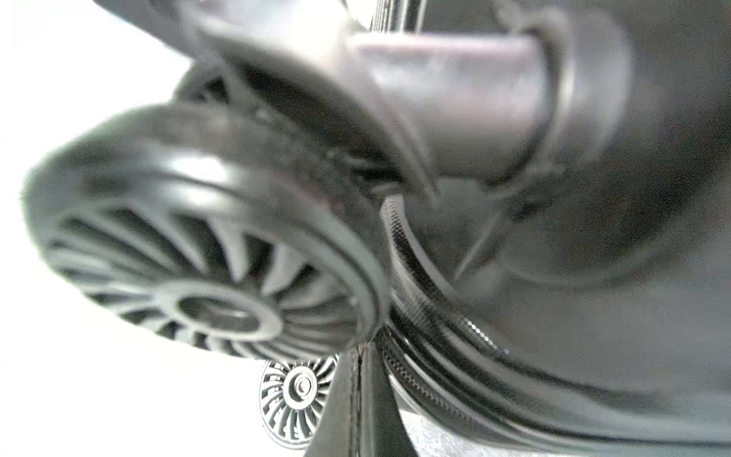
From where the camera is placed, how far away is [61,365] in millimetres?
183

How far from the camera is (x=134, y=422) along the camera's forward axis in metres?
0.17

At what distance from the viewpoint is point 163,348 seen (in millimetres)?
192

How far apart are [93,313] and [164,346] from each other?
6.9cm

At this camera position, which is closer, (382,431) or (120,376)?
(382,431)

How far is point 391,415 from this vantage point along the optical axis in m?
0.07

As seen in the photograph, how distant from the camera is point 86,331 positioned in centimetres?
19.7

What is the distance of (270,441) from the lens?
0.538 feet

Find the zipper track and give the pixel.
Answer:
(412, 382)

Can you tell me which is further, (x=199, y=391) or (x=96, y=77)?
(x=96, y=77)

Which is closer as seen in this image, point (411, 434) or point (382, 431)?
point (382, 431)

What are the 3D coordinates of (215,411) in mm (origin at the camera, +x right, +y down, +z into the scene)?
(-98, 119, 173)

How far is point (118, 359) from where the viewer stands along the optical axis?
187 millimetres

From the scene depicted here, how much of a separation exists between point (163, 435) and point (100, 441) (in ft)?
0.12

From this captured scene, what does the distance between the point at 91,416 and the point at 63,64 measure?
1.852 ft

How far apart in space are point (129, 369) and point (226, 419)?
8.2 cm

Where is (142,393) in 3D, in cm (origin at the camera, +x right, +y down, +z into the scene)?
(-15.0, 11.0, 17.6)

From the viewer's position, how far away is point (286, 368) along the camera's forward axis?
0.615 feet
